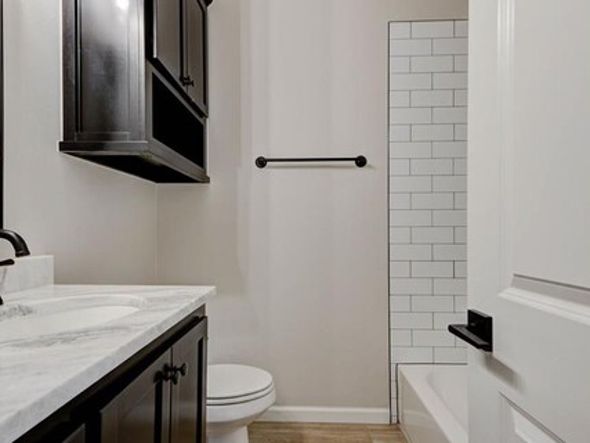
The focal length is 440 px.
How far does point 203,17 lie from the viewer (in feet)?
7.81

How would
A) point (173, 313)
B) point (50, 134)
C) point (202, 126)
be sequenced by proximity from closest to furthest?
point (173, 313)
point (50, 134)
point (202, 126)

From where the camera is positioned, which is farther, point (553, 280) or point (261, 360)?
point (261, 360)

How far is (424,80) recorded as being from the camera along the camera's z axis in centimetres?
248

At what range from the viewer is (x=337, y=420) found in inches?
94.8

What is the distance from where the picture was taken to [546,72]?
67cm

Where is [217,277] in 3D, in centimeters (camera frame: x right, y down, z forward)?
(-44, 32, 248)

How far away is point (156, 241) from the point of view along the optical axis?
250cm

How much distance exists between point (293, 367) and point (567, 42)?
7.08ft

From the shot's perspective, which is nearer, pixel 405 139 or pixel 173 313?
pixel 173 313

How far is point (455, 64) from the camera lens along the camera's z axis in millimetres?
2474

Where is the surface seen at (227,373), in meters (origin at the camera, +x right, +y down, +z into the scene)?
(-0.32, 0.72, 2.07)

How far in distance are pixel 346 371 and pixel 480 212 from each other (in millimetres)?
1781

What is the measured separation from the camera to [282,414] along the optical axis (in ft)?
7.95

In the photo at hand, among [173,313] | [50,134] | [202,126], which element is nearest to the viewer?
[173,313]

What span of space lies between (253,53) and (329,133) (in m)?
0.62

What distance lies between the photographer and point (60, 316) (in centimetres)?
116

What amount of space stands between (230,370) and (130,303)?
3.25 ft

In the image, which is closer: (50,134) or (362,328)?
(50,134)

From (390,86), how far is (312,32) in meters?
0.52

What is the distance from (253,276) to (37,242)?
1194 mm

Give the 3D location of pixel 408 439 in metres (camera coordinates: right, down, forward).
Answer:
(0.56, 1.08, 2.15)

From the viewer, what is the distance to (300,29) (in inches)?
99.0
